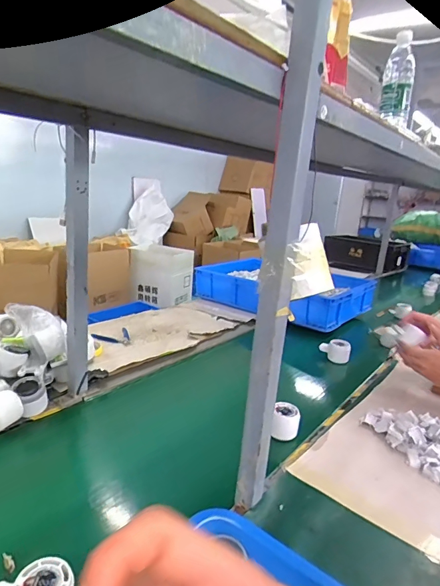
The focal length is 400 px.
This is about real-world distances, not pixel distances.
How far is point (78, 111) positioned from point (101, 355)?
23.02 inches

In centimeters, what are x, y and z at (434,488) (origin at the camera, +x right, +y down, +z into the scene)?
(35.4, 32.2, 65.7)

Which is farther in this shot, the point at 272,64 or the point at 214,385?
the point at 214,385

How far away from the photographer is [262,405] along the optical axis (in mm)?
529

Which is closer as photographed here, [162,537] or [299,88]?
[162,537]

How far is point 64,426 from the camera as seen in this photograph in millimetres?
829

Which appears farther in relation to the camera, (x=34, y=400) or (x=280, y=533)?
(x=34, y=400)

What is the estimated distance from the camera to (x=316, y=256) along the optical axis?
507mm

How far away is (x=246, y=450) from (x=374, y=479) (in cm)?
26.1

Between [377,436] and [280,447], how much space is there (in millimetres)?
195

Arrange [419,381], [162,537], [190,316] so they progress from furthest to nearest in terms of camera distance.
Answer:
[190,316] > [419,381] > [162,537]

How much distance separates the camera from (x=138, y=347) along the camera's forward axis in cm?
110.5

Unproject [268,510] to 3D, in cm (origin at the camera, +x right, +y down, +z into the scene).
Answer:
(7.1, 31.7, 58.0)

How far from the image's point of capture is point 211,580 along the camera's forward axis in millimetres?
139

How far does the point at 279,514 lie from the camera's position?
0.573 meters

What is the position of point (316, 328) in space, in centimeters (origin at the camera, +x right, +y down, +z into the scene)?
(32.3, 11.9, 133.3)

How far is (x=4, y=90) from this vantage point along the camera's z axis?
61.3cm

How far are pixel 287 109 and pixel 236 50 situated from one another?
0.089m

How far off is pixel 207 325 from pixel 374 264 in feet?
6.169

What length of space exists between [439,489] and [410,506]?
3.41 inches

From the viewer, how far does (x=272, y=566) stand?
46.8 centimetres

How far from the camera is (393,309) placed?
5.432 ft

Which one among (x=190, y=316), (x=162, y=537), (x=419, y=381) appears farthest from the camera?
(x=190, y=316)
